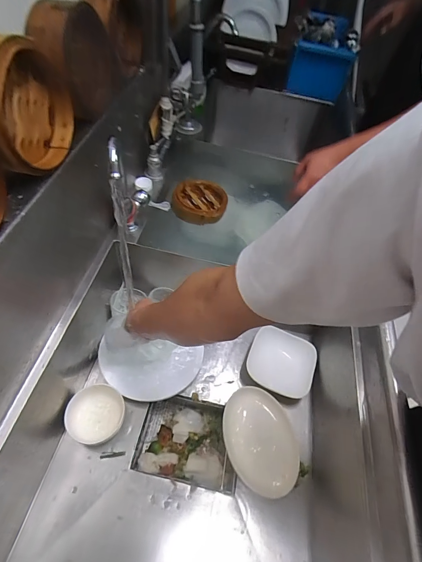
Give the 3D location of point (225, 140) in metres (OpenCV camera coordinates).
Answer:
(0.061, -0.612, 1.338)

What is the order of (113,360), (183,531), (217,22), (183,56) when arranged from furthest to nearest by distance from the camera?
1. (217,22)
2. (183,56)
3. (113,360)
4. (183,531)

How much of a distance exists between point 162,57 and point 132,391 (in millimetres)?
733

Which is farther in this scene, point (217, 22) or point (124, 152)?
point (217, 22)

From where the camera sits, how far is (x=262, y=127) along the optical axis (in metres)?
1.31

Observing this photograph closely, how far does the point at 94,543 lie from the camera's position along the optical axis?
0.53 meters

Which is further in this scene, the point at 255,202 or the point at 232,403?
the point at 255,202

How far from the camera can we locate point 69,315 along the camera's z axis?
1.827 feet

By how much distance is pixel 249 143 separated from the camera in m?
1.41

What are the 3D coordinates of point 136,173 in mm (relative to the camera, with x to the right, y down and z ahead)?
(-185, -266, 766)

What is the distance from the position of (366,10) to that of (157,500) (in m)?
2.03

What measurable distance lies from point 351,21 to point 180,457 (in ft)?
5.89

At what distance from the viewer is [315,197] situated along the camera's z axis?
221 millimetres

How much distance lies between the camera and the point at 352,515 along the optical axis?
1.810ft

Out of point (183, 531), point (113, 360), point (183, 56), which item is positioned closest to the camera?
point (183, 531)

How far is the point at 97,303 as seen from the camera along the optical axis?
77.5 cm

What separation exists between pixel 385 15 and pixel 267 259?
1249 millimetres

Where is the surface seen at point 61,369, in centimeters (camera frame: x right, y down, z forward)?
(-32.2, 19.2, 66.8)

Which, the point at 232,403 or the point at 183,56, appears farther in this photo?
the point at 183,56

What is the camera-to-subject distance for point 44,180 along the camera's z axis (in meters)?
0.41

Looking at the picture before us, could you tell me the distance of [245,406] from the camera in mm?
657

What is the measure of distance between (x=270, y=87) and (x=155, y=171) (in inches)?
29.21

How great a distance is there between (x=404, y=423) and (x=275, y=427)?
0.960 ft
